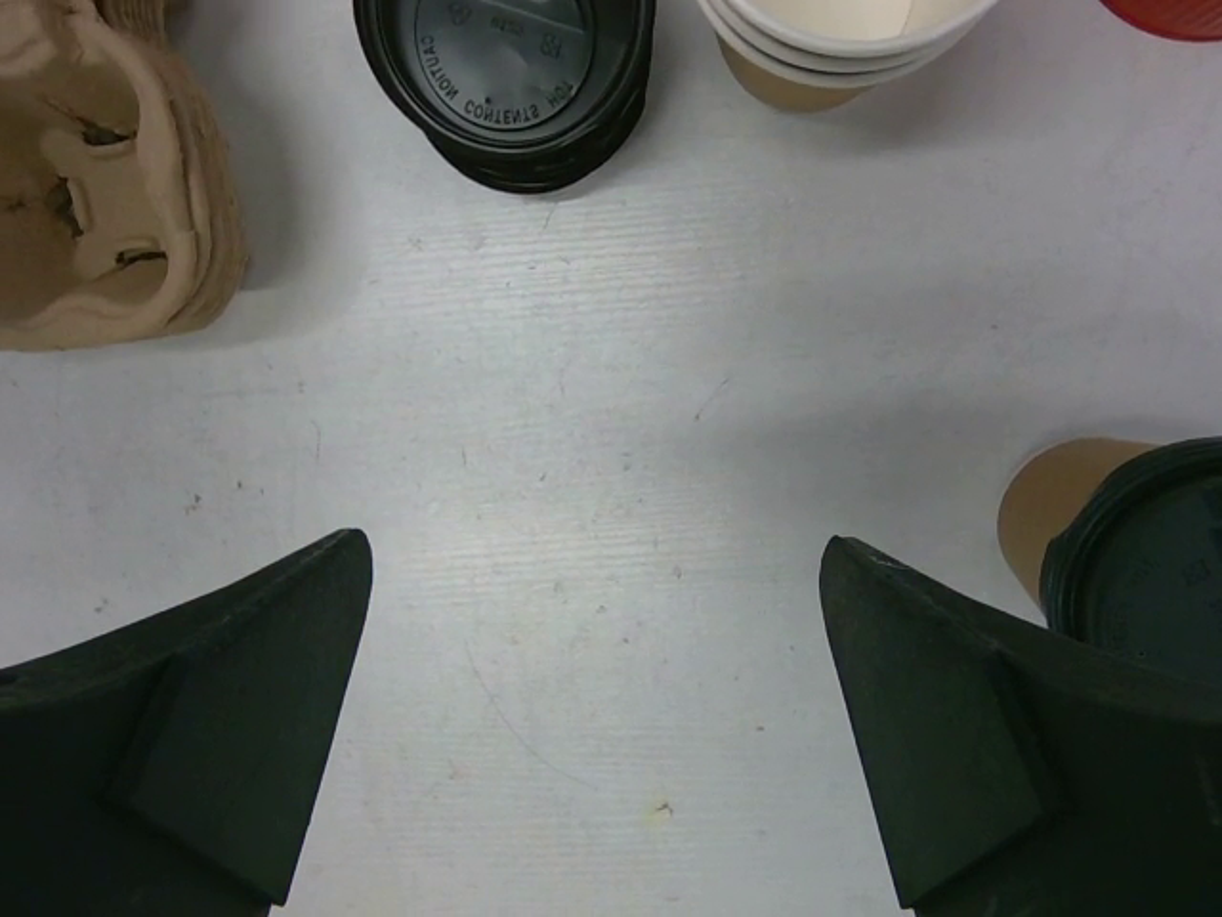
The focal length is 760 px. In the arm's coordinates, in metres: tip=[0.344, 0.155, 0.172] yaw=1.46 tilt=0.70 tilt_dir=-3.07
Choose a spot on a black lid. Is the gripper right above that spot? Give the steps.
Black lid: at (1131, 577)
Going straight down, the gripper lands at: (657, 428)
Offset right in the picture ≈ 0.138 m
Offset up in the picture ≈ -0.024 m
Picture right, in the arm's axes = (cos(yaw), sin(yaw)) = (cos(1.46), sin(1.46)) = (0.111, 0.994)
Picture up, in the arm's axes = (-sin(yaw), cos(yaw)) = (-0.994, 0.111)
Move = offset right × picture right + offset up × picture up = 0.138 × (0.111, 0.994) + (-0.024) × (-0.994, 0.111) = (0.039, 0.135) m
Goal = tip + move = (0.344, 0.155) + (0.039, 0.135) = (0.383, 0.290) m
Length of the move = √(0.039² + 0.135²) = 0.141 m
Lined up (within 0.02 m)? 0.141 ≥ 0.02, so no
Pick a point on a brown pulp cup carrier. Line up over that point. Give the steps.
Brown pulp cup carrier: at (121, 228)
Going straight down, the gripper lands at: (657, 428)
Offset right in the picture ≈ -0.210 m
Offset up in the picture ≈ 0.078 m
Picture right, in the arm's axes = (cos(yaw), sin(yaw)) = (cos(1.46), sin(1.46)) = (0.111, 0.994)
Picture up, in the arm's axes = (-sin(yaw), cos(yaw)) = (-0.994, 0.111)
Move = offset right × picture right + offset up × picture up = -0.210 × (0.111, 0.994) + 0.078 × (-0.994, 0.111) = (-0.101, -0.200) m
Goal = tip + move = (0.344, 0.155) + (-0.101, -0.200) = (0.243, -0.045) m
Length of the move = √((-0.101)² + (-0.200)²) = 0.224 m
Lined up before the move (within 0.02 m)? 0.224 ≥ 0.02, so no
